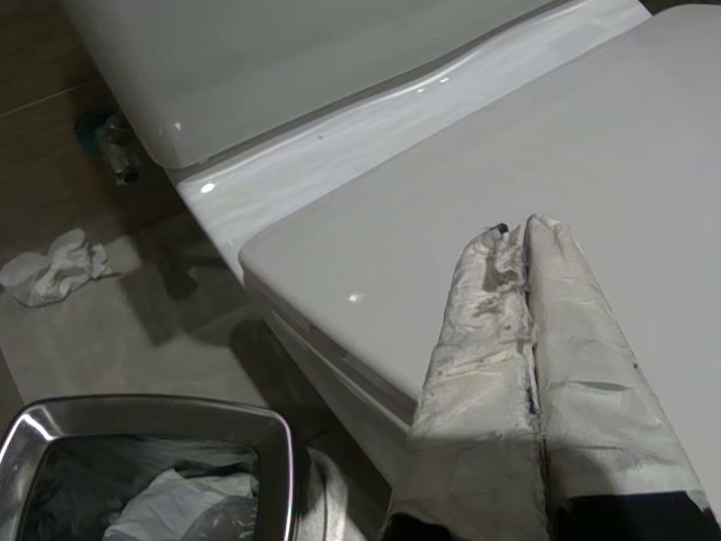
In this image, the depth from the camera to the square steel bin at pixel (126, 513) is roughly 63.0 centimeters.
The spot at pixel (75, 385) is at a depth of 87.6 centimeters.
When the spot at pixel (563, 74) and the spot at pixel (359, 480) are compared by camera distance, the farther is the spot at pixel (359, 480).
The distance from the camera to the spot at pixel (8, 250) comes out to 84.6 centimeters.
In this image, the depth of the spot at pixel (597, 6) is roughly 49.9 centimeters.
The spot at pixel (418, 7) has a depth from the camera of 42.1 centimeters.
